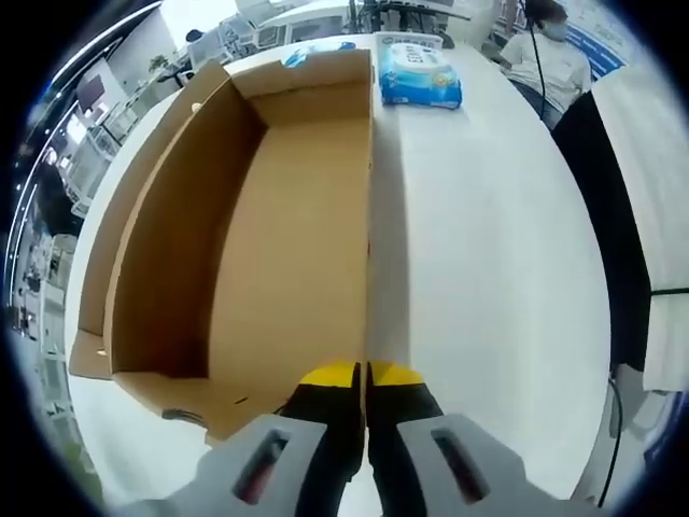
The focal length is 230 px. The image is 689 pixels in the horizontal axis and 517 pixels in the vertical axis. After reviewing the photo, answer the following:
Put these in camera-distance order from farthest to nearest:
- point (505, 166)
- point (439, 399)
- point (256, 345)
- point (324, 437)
point (505, 166) > point (256, 345) > point (439, 399) > point (324, 437)

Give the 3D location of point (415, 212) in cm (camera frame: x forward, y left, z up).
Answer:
(18.0, -4.7, 4.1)

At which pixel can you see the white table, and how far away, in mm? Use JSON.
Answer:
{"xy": [484, 269], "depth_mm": 159}

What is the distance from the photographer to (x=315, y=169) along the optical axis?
196mm

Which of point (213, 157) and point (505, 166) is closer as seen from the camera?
point (213, 157)

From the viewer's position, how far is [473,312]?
0.15 meters

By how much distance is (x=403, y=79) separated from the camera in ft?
0.64

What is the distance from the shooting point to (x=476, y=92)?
0.805 ft

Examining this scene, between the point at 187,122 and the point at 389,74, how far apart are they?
218mm

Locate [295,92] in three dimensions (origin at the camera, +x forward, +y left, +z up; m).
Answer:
(0.184, 0.066, 0.180)

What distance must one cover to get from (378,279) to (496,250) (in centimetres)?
10.3

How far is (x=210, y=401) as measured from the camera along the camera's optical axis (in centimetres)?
9.4

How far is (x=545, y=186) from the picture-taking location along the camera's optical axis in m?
0.18

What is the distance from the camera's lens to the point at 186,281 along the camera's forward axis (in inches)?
5.75

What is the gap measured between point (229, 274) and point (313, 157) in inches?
5.26

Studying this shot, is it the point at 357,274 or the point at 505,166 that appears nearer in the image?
the point at 357,274

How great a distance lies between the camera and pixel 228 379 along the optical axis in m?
0.14

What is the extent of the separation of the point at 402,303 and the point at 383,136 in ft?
0.56
